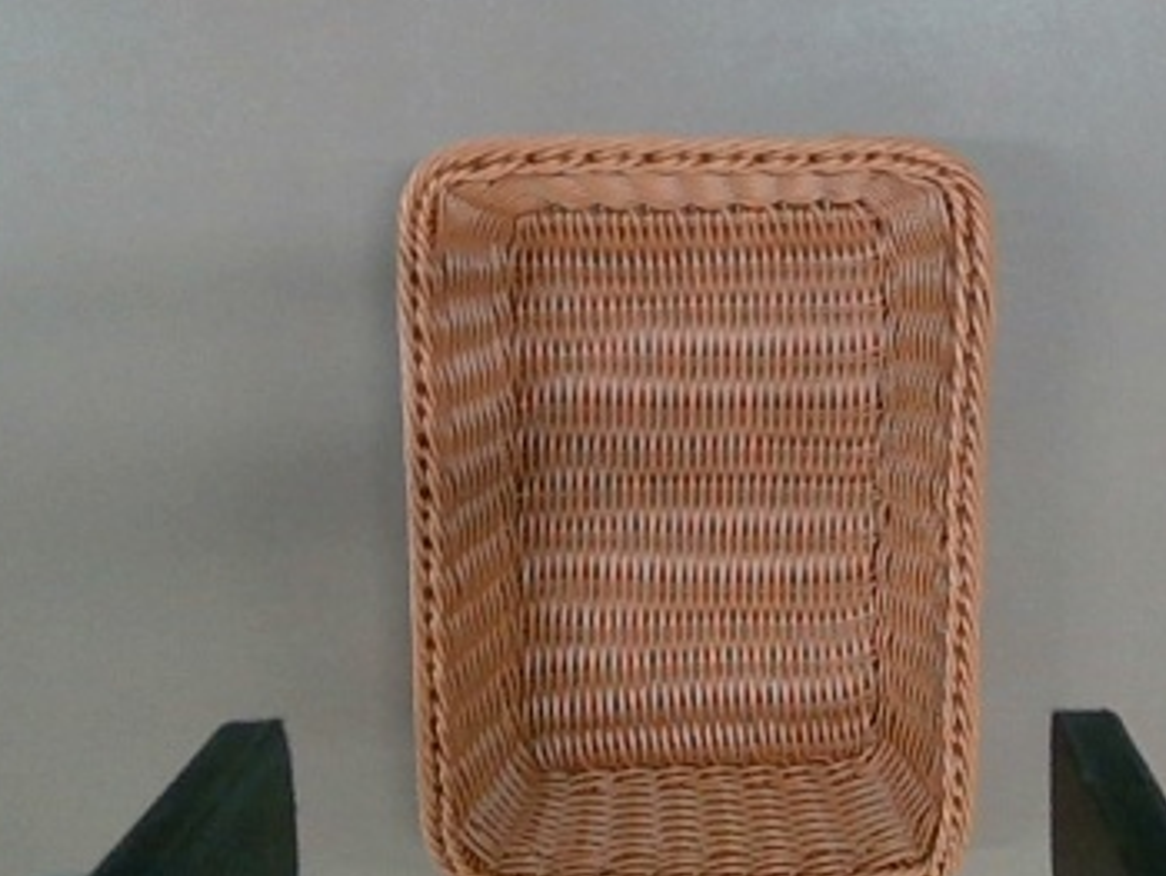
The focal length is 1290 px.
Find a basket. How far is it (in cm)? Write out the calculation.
Location: (694, 361)
Endpoints: (411, 521), (977, 521)
Size in the image = 977 - 411 = 566 px
Physical size ≈ 23.9 cm
Depth = focal length × physical size / size in the image = 1290 × 23.9 / 566 = 54.5 cm
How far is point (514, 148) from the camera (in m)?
0.532
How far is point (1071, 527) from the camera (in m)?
0.609
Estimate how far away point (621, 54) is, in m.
0.576
